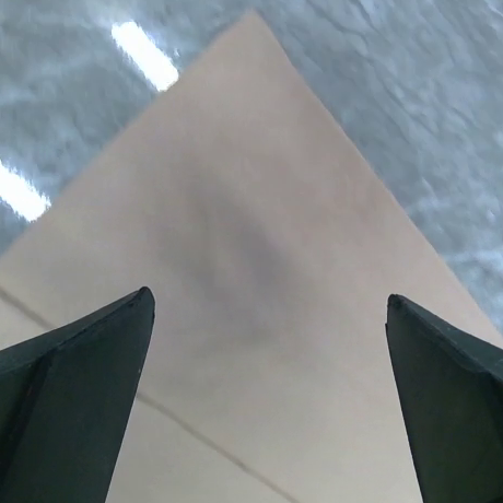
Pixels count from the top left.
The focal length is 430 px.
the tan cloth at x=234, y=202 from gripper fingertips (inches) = 5.1
